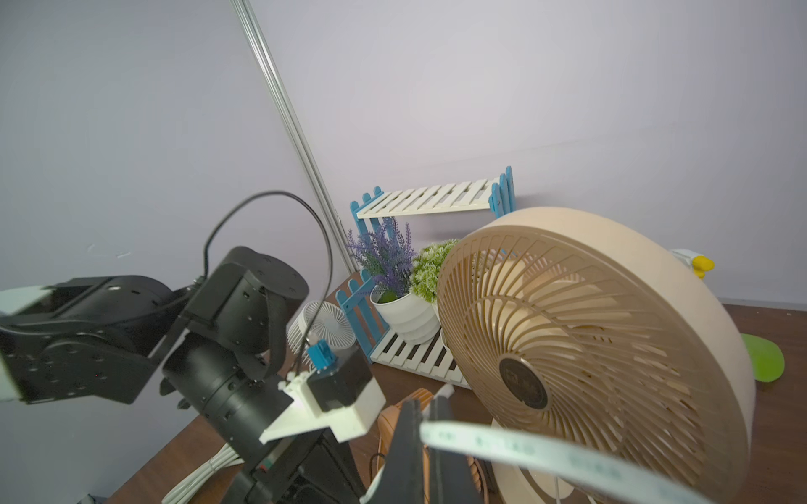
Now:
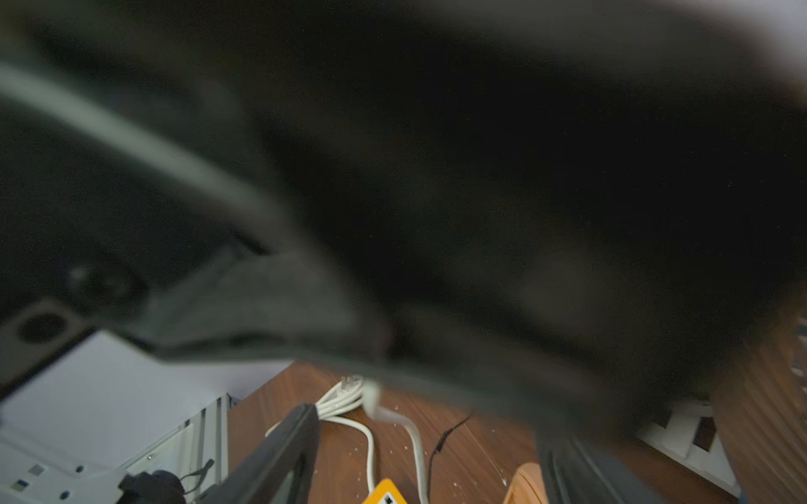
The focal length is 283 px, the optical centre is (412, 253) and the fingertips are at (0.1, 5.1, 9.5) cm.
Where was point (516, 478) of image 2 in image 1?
[380, 418]
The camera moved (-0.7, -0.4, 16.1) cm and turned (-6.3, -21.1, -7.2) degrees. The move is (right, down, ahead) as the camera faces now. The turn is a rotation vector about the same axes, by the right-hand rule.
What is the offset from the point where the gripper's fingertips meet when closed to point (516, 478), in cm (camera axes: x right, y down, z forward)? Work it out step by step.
In image 1: (380, 418)
Lens distortion: small
Without the rotation = (380, 418) rotated by (6.3, 21.1, 7.2) degrees = (467, 382)
Parallax in y = 382 - 478 = -96 px
Pixels from centre = 382 - 253 = 129 px
Depth = (focal length · move down - pixels from centre · move ahead) / parallax = (283 · (-0.4) - 129 · 16.1) / (-96) = (-113.2 - 2076.9) / (-96) = -2190.1 / (-96) = 22.8 cm
Right of the camera ≈ 8.4 cm
Down from the camera ≈ 16.9 cm
From the fingertips = (right, down, depth) - fingertips = (8.4, 16.9, 22.8) - (0.1, 5.1, 9.5) = (8.3, 11.8, 13.3) cm
Between the fingers? no
